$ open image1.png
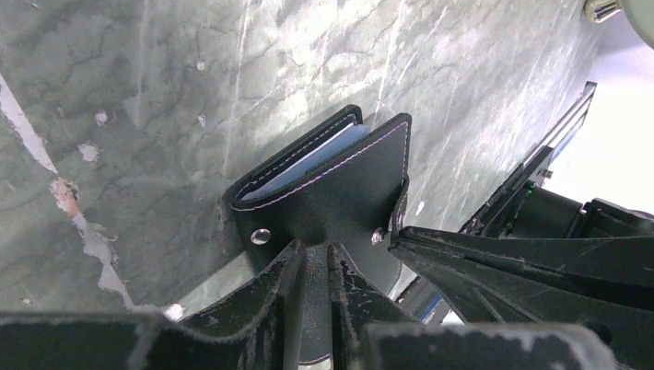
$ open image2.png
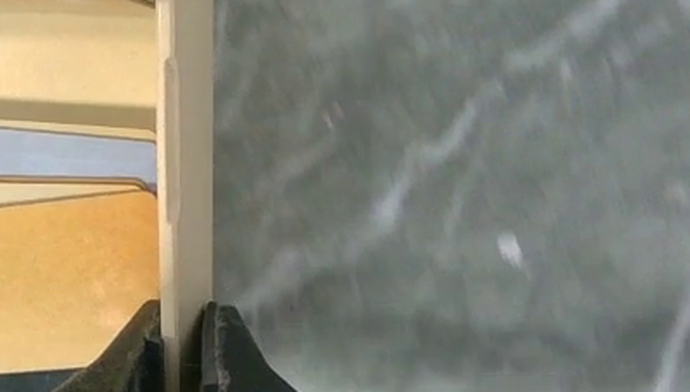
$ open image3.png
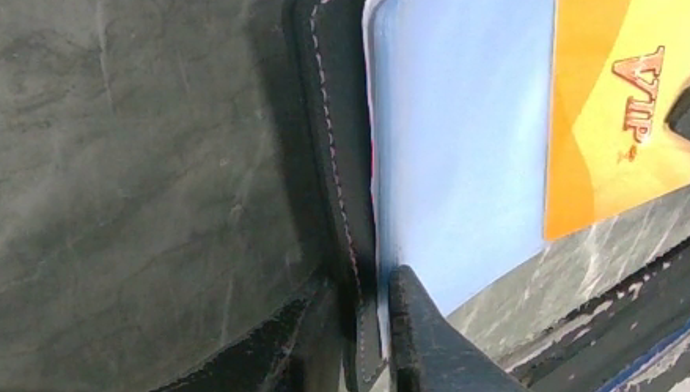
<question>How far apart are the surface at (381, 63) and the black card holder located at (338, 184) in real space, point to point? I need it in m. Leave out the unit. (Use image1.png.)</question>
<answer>0.059</answer>
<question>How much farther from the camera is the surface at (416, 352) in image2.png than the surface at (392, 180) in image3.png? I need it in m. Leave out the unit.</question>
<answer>0.026</answer>
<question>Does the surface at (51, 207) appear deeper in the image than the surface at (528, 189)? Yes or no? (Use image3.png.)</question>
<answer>no</answer>
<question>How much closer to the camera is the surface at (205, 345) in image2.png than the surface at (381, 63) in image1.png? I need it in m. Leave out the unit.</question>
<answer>0.054</answer>
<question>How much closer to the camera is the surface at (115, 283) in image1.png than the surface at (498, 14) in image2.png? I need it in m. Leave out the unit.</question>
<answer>0.034</answer>
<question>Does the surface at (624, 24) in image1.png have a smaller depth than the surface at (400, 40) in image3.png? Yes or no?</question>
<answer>no</answer>
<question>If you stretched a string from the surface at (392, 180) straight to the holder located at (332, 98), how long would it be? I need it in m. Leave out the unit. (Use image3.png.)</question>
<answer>0.027</answer>
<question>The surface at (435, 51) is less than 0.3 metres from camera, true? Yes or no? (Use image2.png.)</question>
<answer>yes</answer>
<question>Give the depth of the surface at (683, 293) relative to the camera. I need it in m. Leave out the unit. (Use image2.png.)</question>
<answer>0.153</answer>
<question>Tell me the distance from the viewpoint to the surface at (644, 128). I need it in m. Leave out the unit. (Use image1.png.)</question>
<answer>0.571</answer>
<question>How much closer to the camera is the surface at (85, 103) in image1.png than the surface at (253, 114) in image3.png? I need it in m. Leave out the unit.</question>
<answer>0.029</answer>
